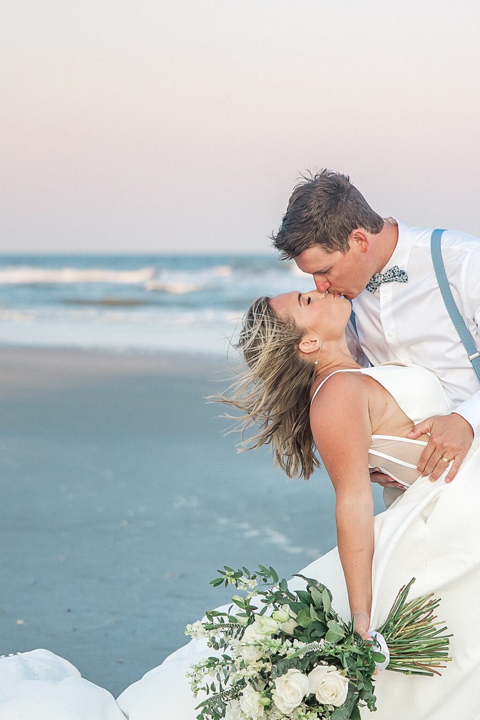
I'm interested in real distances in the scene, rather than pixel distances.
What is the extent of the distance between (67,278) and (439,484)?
4678 centimetres

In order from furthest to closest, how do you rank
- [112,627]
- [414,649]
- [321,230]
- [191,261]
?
1. [191,261]
2. [112,627]
3. [321,230]
4. [414,649]

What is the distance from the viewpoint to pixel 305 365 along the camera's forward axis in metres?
3.63

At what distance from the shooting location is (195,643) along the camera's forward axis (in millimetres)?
3733

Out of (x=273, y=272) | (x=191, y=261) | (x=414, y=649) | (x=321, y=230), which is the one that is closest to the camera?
(x=414, y=649)

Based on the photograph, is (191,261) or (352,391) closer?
(352,391)

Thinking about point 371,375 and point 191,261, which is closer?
point 371,375

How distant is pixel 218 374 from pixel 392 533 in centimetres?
1149

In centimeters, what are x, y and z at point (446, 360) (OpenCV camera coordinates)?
(71, 0, 418)

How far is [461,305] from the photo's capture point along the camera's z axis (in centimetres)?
410

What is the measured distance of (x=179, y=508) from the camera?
7.84 meters

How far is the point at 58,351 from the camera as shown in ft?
60.1

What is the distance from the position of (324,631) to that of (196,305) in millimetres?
30657

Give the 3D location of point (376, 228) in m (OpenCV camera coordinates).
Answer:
(0.45, -0.43, 4.01)

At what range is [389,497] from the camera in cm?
412

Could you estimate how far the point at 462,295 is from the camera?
4.07 m

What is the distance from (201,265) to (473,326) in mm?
57611

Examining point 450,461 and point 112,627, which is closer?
point 450,461

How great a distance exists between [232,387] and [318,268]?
597mm

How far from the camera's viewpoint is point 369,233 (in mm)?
3988

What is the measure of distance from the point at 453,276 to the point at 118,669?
6.73 ft

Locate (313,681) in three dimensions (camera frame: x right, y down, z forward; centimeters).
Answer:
(18, 78, 296)

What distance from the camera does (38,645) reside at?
5.14 m
